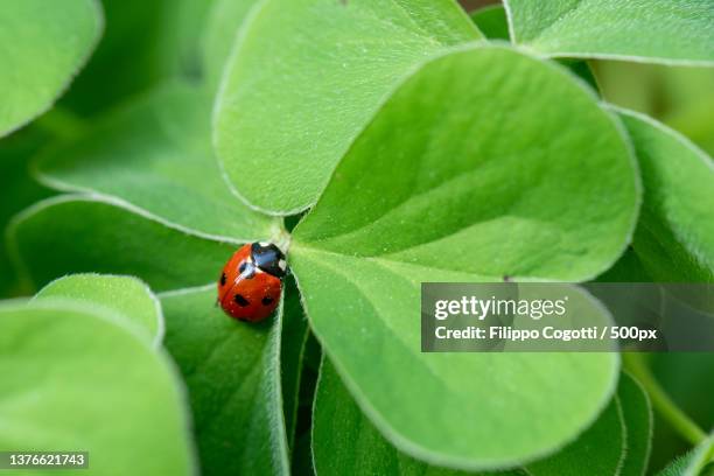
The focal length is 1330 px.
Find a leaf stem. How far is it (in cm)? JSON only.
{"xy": [663, 399], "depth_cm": 11.7}
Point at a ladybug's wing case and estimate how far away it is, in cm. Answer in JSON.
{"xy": [247, 288], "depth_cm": 9.9}
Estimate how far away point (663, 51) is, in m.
0.092
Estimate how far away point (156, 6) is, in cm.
15.1
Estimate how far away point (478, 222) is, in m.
0.091
